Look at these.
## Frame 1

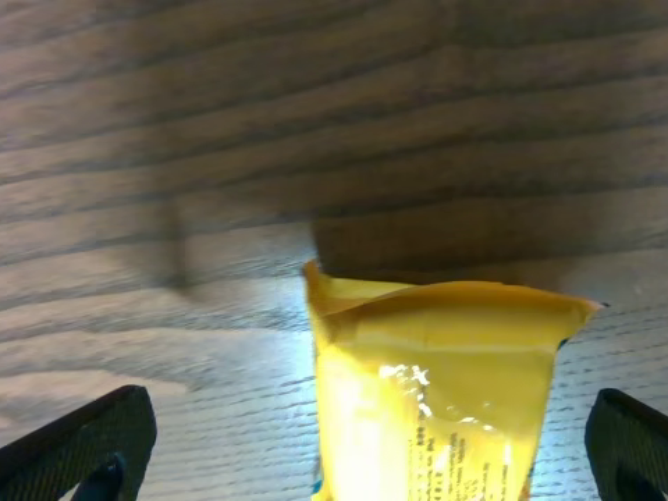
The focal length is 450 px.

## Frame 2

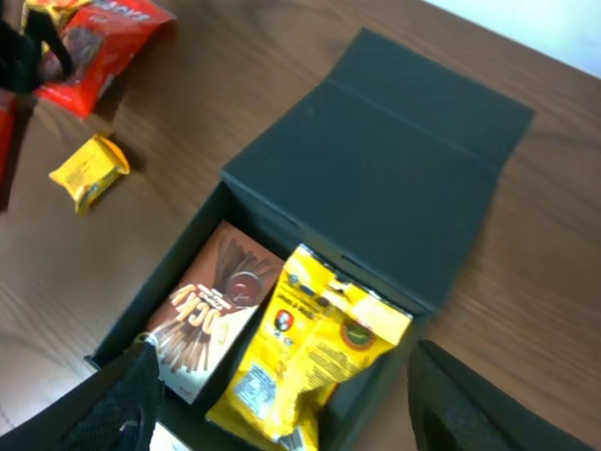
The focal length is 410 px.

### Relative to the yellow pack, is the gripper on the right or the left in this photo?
right

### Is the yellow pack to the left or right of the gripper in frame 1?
right

